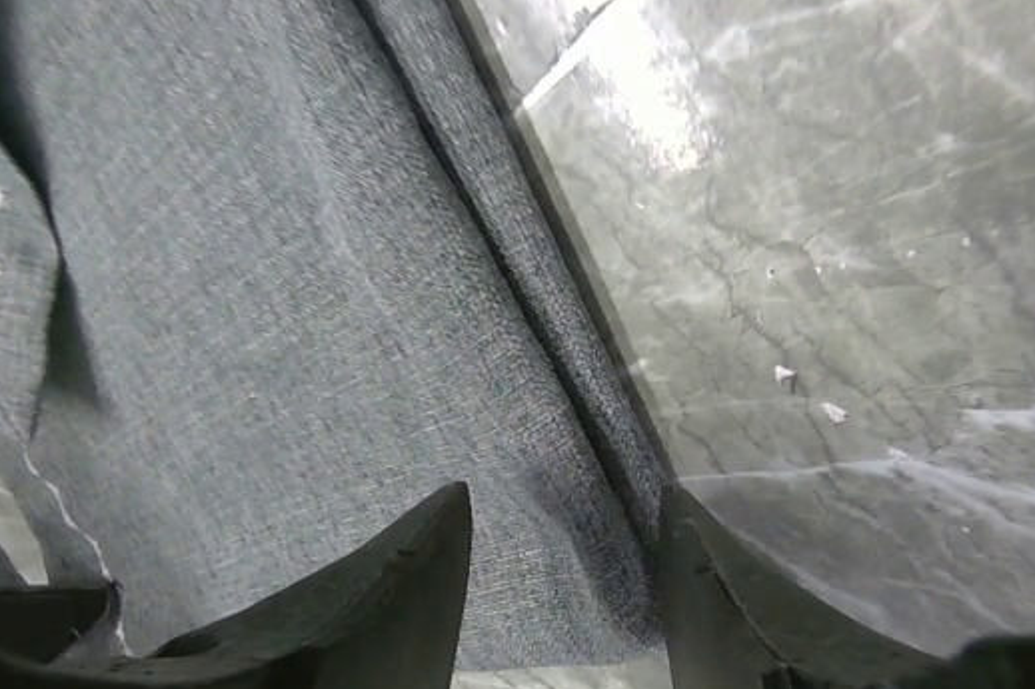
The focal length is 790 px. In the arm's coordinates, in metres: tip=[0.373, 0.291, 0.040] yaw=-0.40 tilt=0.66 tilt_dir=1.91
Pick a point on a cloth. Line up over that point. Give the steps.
Cloth: pixel (256, 298)
Spot straight below the gripper: (593, 477)
Offset right in the image ~ -0.090 m
Offset up in the image ~ 0.027 m
Image right, in the arm's axes = (cos(yaw), sin(yaw)) = (cos(-0.40), sin(-0.40)) = (0.921, -0.389)
Image up, in the arm's axes = (-sin(yaw), cos(yaw)) = (0.389, 0.921)
Move = offset right * image right + offset up * image up = -0.090 * (0.921, -0.389) + 0.027 * (0.389, 0.921) = (-0.072, 0.060) m
New position = tip + move = (0.373, 0.291) + (-0.072, 0.060) = (0.301, 0.351) m
Distance to move = sqrt((-0.072)**2 + 0.060**2) = 0.094 m
Lined up before moving (within 0.02 m)? 0.094 >= 0.02, so no
